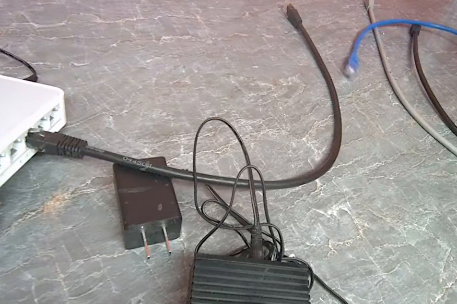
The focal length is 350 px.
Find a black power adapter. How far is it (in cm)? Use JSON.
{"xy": [147, 197], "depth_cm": 22.3}
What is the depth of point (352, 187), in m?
0.307
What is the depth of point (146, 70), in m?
0.338
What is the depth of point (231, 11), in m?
0.446
